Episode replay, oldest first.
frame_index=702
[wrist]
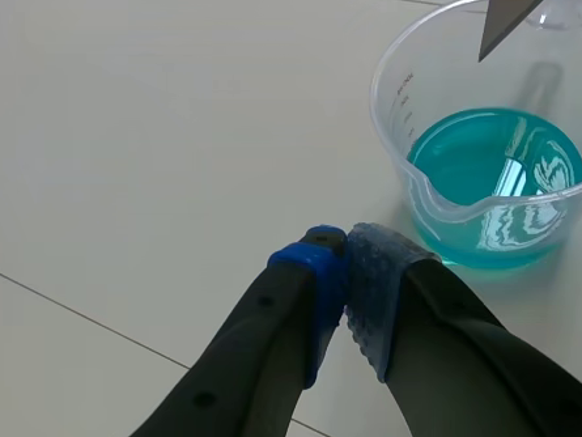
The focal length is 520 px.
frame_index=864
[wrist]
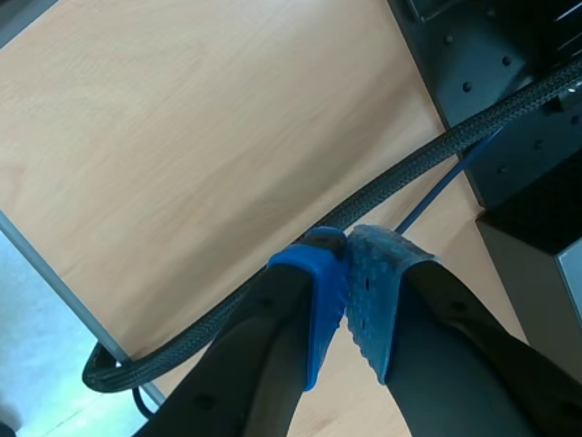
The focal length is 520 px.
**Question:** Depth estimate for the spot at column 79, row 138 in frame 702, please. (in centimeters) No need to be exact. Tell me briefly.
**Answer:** Estimated at 35 centimeters.

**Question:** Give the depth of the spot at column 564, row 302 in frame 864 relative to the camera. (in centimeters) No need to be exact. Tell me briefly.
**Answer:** Roughly 29 centimeters.

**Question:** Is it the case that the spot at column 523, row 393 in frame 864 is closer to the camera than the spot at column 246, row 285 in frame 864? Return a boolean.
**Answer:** true

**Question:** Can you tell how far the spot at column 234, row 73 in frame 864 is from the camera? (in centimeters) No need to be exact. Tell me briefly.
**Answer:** 28 centimeters or so.

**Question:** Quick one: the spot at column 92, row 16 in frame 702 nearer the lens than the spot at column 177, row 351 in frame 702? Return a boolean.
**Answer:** false

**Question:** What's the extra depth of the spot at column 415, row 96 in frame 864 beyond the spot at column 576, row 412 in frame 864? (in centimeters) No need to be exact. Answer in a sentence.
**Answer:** It's 24 centimeters farther away.

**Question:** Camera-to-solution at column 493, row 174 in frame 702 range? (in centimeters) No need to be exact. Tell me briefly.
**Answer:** Roughly 25 centimeters.

